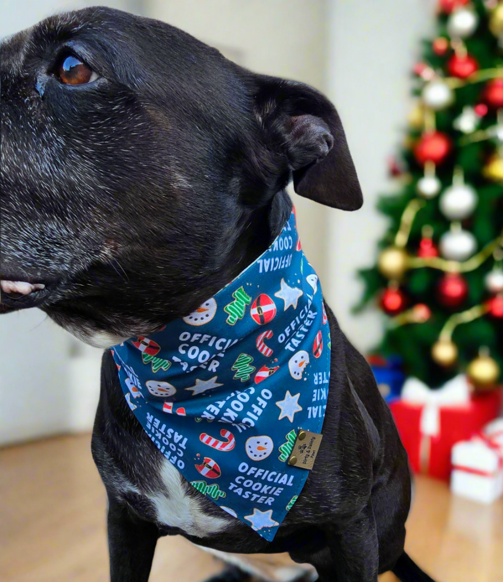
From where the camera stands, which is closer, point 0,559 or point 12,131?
point 12,131

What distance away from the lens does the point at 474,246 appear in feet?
6.98

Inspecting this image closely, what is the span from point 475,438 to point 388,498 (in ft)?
3.65

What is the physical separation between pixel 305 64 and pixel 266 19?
343mm

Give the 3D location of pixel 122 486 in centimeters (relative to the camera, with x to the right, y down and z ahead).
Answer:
(-19, 29, 84)

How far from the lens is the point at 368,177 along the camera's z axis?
294 cm

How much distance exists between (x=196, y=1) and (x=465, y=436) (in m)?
1.94

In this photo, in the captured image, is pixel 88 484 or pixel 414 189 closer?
pixel 88 484

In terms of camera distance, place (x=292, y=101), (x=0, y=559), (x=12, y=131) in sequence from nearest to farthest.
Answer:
1. (x=12, y=131)
2. (x=292, y=101)
3. (x=0, y=559)

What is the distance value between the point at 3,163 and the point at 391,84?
2526 mm

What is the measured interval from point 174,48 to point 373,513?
77cm

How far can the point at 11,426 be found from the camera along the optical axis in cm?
191

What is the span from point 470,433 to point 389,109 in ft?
5.28

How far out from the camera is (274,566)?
1163mm

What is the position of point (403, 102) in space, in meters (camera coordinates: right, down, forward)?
(0.74, -0.91, 2.79)

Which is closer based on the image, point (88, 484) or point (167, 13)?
point (88, 484)

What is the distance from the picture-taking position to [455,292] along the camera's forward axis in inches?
84.0

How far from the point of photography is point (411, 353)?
228cm

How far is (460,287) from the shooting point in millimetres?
2135

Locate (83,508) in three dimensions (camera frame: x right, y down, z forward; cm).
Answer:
(-47, 61, 161)

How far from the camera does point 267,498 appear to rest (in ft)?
2.67

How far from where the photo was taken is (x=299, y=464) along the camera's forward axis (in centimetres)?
81

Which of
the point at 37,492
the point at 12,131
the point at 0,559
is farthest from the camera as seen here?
the point at 37,492
